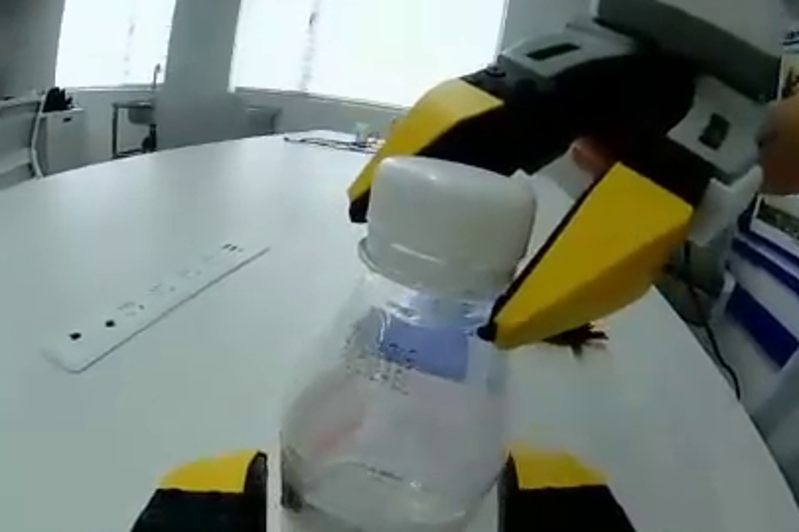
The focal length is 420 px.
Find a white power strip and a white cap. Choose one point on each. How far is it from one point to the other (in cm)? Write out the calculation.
White power strip: at (87, 339), depth ≈ 25.8 cm
White cap: at (446, 225), depth ≈ 6.8 cm
Gap across the image ≈ 24.7 cm
Depth gap = 25.8 − 6.8 = 19.0 cm
Distance = √(gap across the image² + depth gap²) = √(24.7² + 19.0²) = 31.2 cm
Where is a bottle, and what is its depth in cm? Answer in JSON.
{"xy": [395, 438], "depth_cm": 7.6}
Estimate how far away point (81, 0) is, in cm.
257.4
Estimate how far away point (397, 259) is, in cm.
7.3
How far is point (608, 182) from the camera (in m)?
0.082
